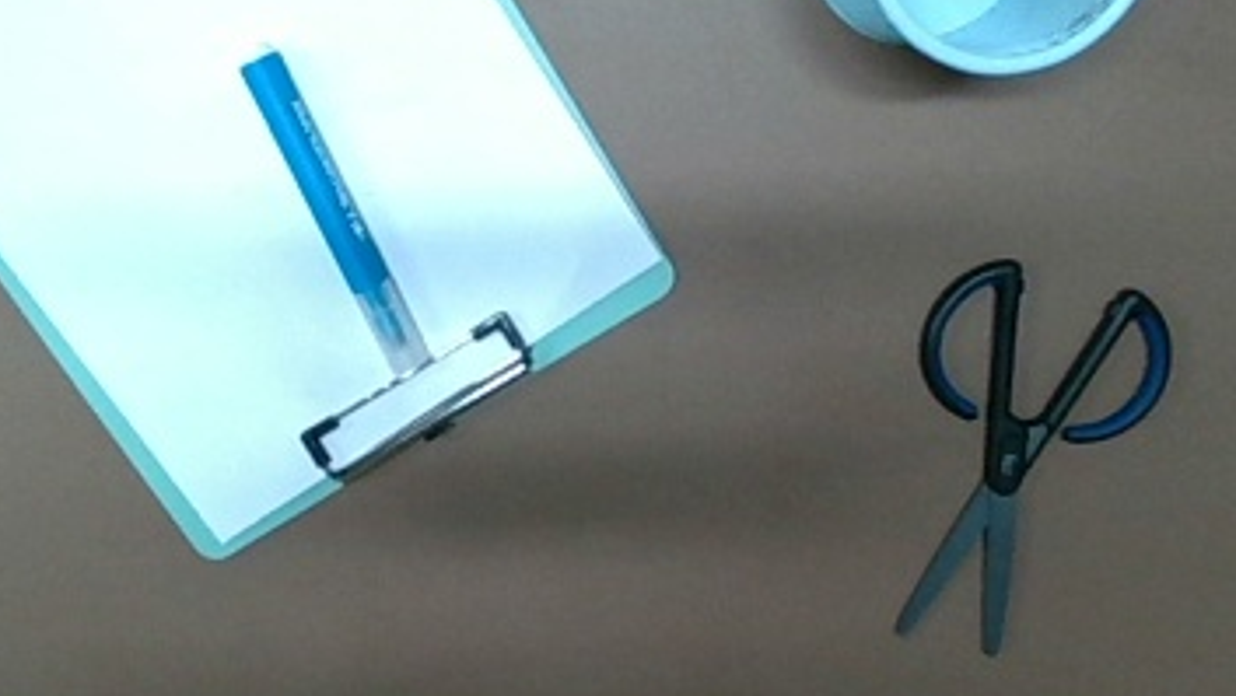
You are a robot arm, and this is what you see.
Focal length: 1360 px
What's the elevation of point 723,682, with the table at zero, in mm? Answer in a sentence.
Its height is 0 mm.
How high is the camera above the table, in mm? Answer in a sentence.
It's 515 mm up.
